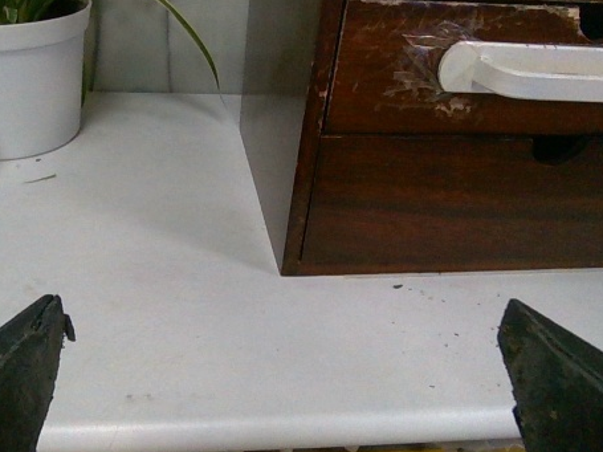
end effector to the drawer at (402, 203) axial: 9.2 inches
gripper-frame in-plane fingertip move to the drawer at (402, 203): 4.2 inches right and 4.0 inches down
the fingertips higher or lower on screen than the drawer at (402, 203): lower
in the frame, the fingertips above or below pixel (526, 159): below
